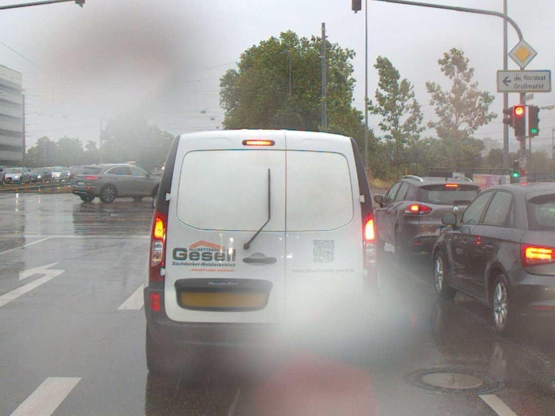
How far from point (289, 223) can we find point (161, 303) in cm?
106

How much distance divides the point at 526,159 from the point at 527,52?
290cm

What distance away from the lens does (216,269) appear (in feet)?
18.9

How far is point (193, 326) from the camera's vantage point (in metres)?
5.74

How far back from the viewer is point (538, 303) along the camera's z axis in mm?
7286

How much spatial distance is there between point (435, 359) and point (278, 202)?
4.93ft

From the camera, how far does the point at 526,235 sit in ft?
24.6

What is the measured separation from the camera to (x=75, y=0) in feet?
74.0

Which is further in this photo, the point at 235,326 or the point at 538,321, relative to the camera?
the point at 538,321

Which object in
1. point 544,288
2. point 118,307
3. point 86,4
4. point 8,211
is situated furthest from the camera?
point 8,211

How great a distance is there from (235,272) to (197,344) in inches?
20.8

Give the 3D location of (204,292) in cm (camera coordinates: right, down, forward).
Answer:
(-51, 56, 574)

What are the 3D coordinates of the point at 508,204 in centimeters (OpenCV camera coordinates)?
(212, -3, 751)

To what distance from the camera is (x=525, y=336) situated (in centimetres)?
746

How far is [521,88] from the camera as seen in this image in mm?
22949

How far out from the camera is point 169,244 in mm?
5787

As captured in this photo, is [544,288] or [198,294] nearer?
[198,294]

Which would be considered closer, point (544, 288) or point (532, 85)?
point (544, 288)

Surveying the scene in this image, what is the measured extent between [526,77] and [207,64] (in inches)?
746

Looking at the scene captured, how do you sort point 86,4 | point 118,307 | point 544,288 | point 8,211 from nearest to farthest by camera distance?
point 118,307 → point 544,288 → point 86,4 → point 8,211

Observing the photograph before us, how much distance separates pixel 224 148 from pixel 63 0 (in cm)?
1845

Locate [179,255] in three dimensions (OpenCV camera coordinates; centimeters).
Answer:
(-68, 31, 574)

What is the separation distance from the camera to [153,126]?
5.84m
